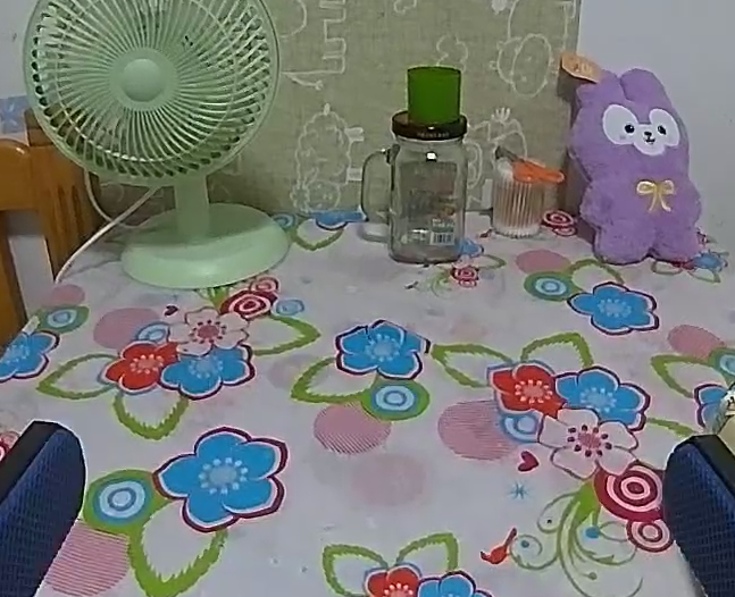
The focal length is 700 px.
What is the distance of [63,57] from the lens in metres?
0.505

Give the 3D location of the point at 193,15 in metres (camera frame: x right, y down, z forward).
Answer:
(-0.135, -0.216, 0.495)

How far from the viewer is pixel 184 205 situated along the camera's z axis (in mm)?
676

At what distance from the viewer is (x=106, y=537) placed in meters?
0.380

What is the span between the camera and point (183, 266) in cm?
65.7

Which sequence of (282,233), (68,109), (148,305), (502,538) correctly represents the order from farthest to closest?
(282,233) > (148,305) > (68,109) > (502,538)

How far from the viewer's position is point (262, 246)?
2.289ft

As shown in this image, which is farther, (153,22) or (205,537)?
(153,22)

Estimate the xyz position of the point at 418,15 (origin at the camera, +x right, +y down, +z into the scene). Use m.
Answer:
(0.056, -0.305, 0.713)

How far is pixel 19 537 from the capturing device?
0.092 m

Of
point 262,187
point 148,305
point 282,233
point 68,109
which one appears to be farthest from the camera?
point 262,187

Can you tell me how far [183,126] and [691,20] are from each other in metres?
0.587

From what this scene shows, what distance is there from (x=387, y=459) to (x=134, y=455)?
0.553 feet

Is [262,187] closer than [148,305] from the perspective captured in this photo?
No

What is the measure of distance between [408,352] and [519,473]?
157 millimetres

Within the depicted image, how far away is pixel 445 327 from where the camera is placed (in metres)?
0.587

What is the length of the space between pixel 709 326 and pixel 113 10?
571 millimetres

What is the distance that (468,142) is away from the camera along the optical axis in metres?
0.783

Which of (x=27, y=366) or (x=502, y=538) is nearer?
(x=502, y=538)

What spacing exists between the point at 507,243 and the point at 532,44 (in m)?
0.226

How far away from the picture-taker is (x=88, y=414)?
479 millimetres

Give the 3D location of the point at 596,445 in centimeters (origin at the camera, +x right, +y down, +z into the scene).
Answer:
(15.4, 10.2, 45.1)

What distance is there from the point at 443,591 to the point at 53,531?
0.290 m
